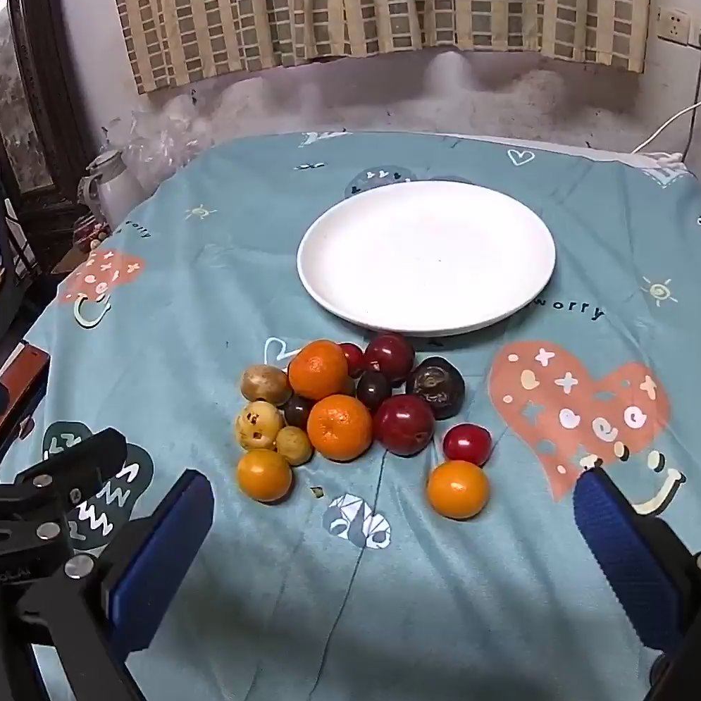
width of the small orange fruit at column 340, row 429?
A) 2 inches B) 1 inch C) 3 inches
A)
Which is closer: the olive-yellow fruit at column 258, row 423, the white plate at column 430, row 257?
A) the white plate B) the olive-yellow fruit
B)
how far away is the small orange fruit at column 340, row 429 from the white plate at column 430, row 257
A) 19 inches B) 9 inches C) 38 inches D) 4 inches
B)
